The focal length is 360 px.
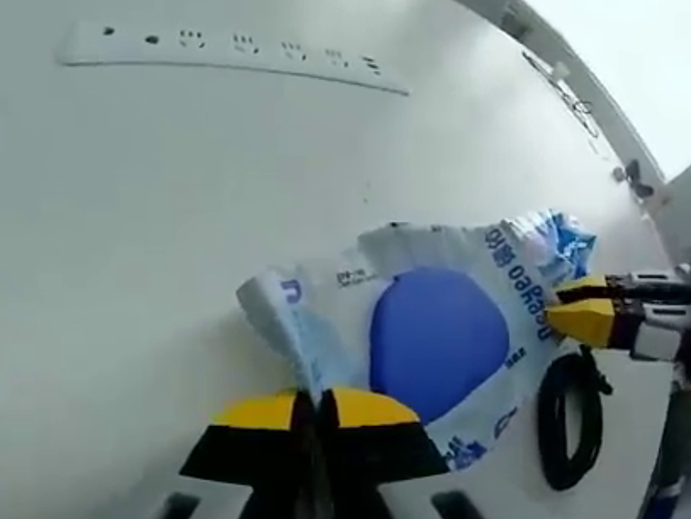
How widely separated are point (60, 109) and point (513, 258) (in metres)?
0.291

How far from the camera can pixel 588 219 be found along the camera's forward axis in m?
0.452

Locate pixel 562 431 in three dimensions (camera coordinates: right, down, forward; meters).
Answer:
(0.152, 0.121, 0.193)

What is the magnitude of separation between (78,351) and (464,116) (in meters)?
0.393

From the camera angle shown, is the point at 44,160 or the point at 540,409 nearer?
the point at 44,160

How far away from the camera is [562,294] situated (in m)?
0.221

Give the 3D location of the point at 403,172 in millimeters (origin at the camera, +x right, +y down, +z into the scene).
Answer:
(41, -61, 243)

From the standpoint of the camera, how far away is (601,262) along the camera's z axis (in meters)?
0.412

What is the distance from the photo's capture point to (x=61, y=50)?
0.141 metres

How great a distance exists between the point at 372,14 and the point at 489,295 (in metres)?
0.391

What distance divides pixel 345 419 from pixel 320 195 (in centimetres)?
12.9

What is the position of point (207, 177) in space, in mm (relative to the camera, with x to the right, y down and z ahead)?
(-67, -40, 162)

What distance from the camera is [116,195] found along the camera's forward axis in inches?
5.22

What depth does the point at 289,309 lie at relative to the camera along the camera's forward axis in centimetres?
12.1

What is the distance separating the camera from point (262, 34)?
0.243 m

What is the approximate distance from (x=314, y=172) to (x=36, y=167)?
151 mm

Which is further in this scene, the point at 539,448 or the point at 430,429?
the point at 539,448

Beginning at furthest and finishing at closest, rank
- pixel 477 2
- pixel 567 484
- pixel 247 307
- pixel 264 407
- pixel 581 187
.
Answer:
pixel 477 2, pixel 581 187, pixel 567 484, pixel 247 307, pixel 264 407

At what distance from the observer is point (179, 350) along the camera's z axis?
12.2 cm

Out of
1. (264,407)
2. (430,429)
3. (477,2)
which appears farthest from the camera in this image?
(477,2)

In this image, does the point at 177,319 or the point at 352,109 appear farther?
the point at 352,109

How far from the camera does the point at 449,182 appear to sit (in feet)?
0.883

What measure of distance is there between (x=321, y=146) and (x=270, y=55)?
0.313 ft
